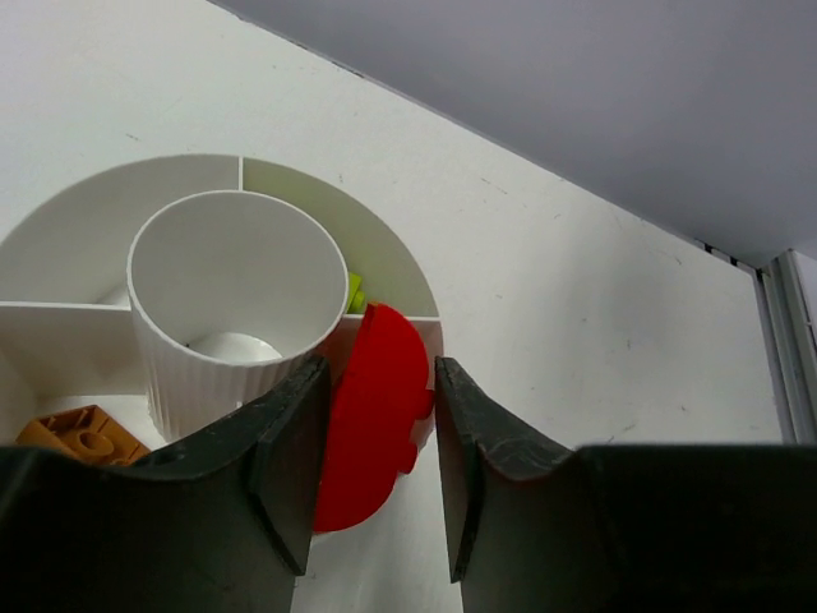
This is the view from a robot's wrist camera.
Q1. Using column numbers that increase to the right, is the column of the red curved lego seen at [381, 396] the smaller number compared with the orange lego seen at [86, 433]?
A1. no

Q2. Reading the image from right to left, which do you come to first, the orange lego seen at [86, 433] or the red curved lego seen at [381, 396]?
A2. the red curved lego

